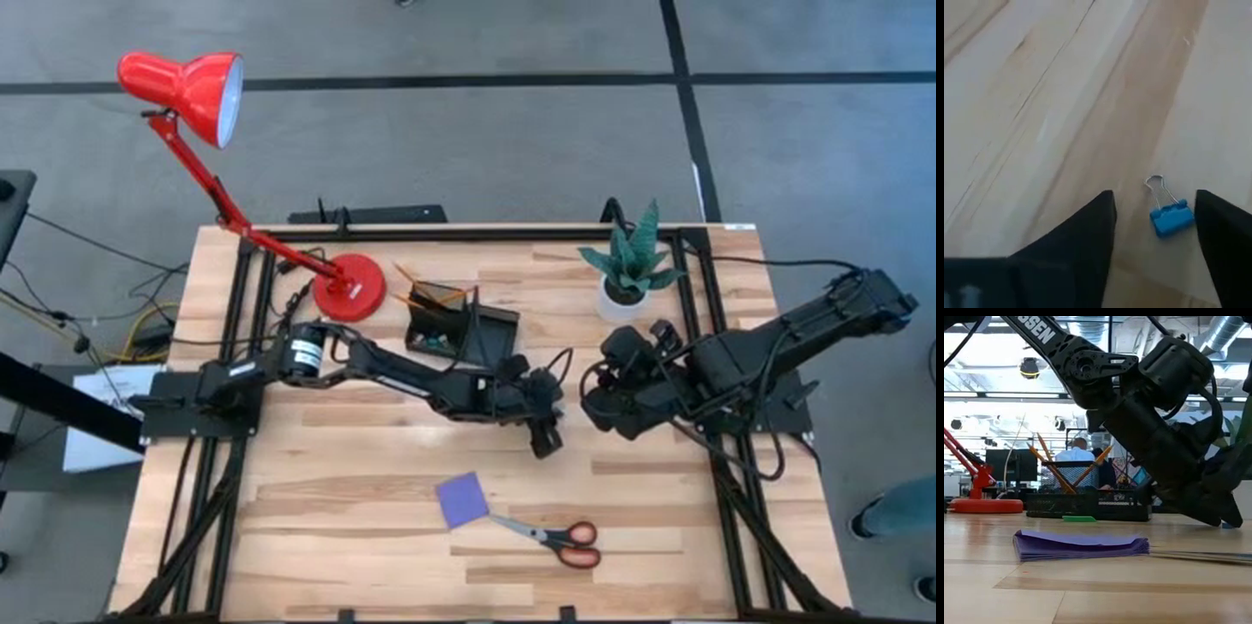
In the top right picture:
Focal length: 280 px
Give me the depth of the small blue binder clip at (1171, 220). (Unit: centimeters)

About 9 centimetres

